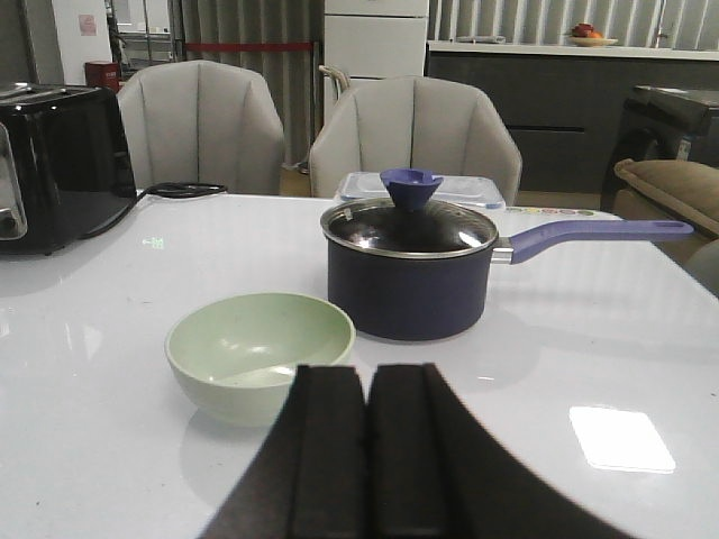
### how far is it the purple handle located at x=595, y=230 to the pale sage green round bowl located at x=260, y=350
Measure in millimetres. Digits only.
323

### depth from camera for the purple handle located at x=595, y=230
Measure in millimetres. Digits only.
512

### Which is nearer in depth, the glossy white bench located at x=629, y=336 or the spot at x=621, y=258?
glossy white bench located at x=629, y=336

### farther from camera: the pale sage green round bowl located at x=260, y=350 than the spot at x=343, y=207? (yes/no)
no

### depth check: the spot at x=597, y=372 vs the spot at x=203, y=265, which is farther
spot at x=203, y=265

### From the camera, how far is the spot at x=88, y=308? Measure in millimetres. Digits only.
553

